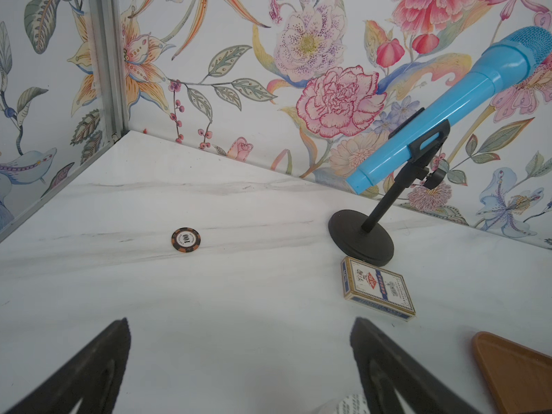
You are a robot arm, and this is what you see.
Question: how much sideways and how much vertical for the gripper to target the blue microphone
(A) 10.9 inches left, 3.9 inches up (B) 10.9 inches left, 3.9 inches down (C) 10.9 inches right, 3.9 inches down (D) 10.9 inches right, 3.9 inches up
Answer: D

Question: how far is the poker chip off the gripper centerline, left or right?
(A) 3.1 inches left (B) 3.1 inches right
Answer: A

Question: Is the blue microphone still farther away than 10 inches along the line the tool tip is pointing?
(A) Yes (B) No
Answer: B

